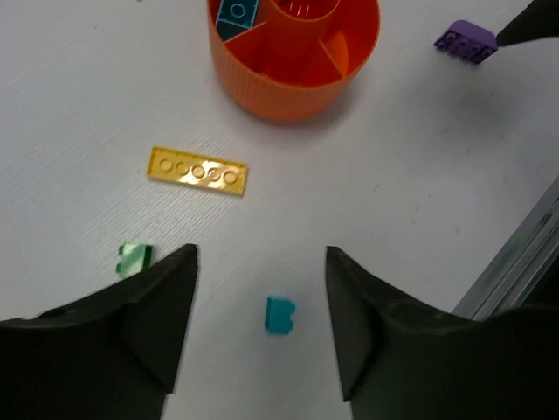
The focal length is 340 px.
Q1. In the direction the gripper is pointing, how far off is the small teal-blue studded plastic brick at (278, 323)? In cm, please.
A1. roughly 4.0cm

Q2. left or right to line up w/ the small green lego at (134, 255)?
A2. left

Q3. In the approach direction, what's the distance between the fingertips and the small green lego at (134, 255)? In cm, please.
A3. roughly 8.0cm

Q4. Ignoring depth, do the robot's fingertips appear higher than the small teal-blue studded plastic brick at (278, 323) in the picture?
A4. yes

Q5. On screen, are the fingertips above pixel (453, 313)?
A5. yes

